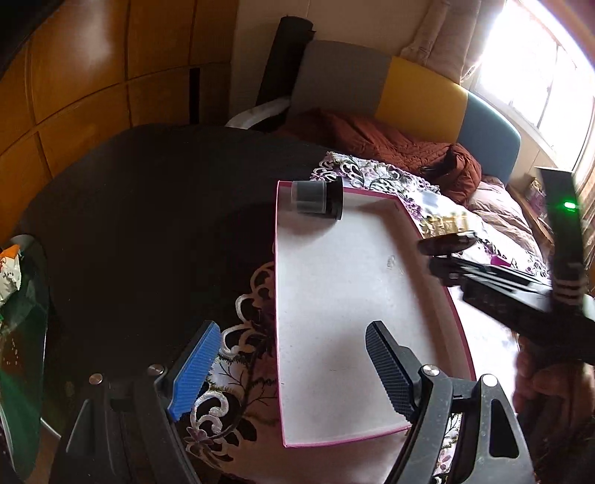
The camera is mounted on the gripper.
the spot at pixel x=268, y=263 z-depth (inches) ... 10
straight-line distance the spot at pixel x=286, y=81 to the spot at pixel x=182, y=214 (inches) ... 38
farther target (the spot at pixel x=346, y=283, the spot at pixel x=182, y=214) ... spot at pixel x=182, y=214
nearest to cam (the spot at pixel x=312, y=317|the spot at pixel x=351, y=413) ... spot at pixel x=351, y=413
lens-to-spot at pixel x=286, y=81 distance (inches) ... 33
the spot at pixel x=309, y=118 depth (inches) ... 30
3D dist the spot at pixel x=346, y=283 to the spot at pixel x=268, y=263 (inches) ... 3
